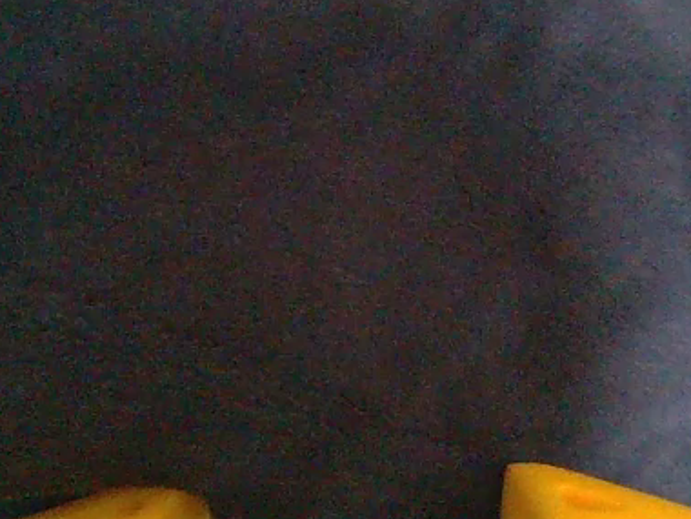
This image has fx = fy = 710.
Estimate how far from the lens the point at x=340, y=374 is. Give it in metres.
Looks like 0.09 metres.
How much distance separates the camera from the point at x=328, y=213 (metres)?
It's about 0.08 metres away.
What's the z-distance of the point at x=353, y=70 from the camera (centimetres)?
I'd say 8 centimetres.
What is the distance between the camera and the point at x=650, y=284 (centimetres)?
10 centimetres, roughly.
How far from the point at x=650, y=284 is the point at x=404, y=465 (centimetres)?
That's roughly 4 centimetres.
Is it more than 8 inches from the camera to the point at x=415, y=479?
Nope
